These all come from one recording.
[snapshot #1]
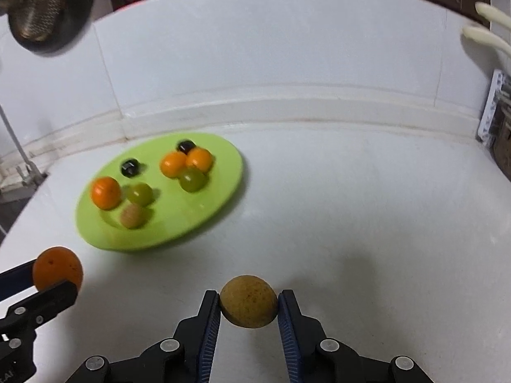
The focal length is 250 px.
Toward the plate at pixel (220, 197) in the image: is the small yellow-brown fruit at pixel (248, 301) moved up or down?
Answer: up
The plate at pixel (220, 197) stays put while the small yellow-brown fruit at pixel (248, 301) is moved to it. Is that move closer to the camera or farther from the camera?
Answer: farther
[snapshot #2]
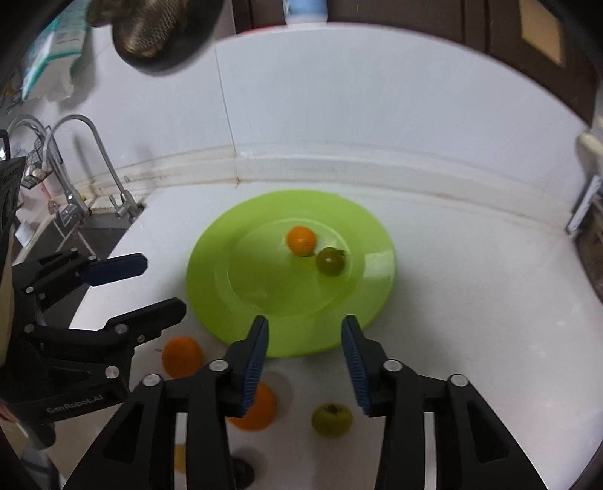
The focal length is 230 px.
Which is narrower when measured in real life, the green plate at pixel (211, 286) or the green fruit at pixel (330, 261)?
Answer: the green fruit
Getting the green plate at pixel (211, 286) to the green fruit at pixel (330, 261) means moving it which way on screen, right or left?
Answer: right
